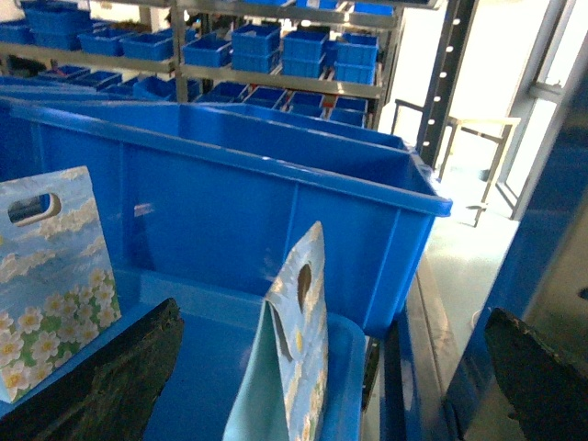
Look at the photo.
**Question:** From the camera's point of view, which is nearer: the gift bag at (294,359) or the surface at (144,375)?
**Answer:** The surface at (144,375).

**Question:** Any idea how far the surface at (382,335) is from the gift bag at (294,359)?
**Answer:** 23.1 centimetres.

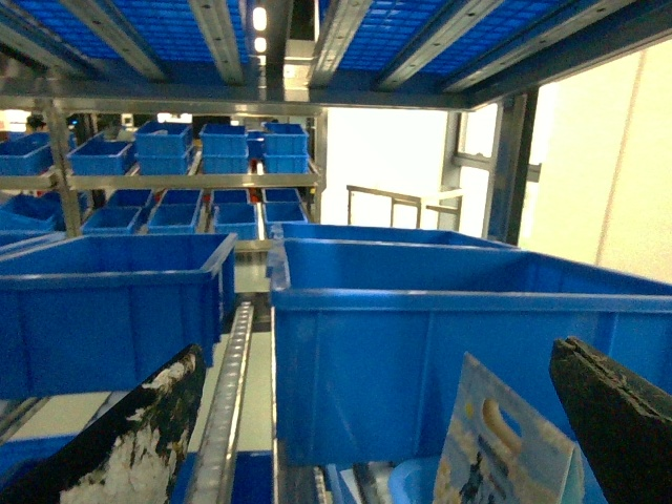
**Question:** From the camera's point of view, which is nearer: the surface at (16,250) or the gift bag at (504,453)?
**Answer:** The gift bag at (504,453).

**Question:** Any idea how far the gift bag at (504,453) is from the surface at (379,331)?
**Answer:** 14.2 centimetres.

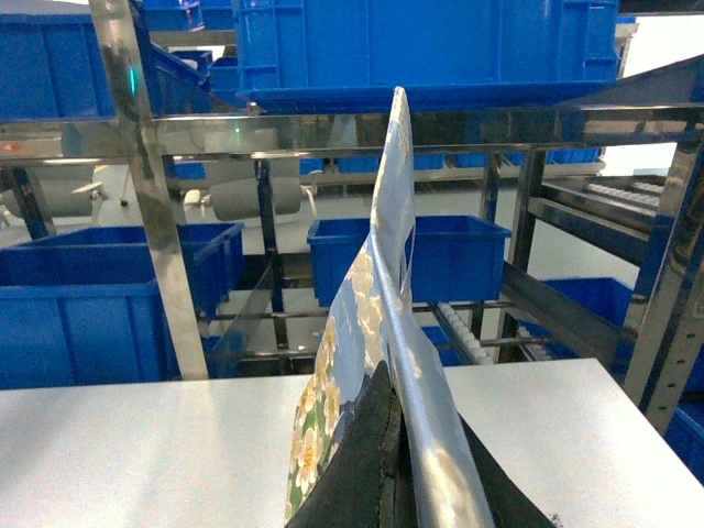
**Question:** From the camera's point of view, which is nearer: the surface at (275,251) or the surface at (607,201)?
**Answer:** The surface at (607,201).

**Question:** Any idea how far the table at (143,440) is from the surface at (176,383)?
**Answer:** 9.4 centimetres.

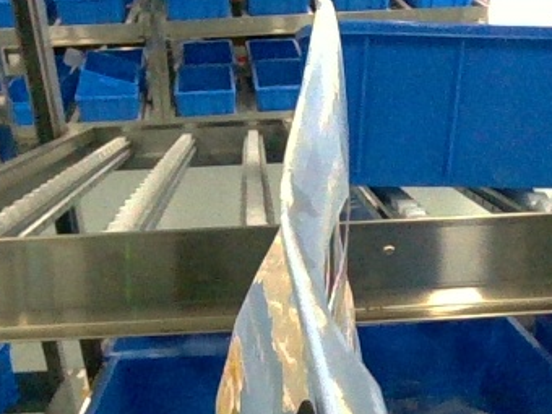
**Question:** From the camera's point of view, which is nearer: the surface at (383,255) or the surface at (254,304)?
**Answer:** The surface at (254,304).

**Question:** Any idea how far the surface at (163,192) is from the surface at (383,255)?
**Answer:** 41.5 centimetres.

